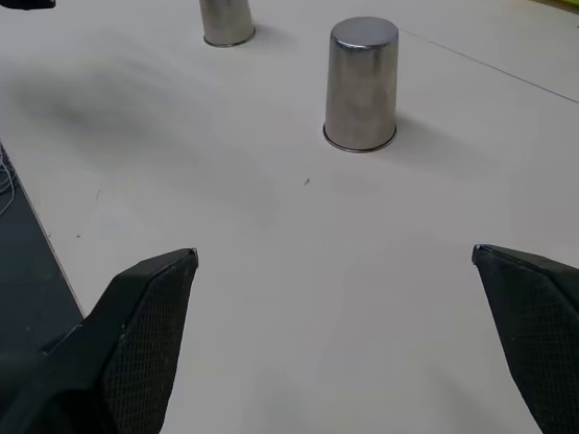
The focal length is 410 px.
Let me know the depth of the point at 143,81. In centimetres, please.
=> 39.6 centimetres.
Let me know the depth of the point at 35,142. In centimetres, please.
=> 35.1 centimetres.
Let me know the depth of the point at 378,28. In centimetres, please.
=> 26.5 centimetres.
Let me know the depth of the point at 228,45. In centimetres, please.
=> 43.5 centimetres.
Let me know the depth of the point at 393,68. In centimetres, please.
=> 26.9 centimetres.
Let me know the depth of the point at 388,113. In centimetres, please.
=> 29.1 centimetres.
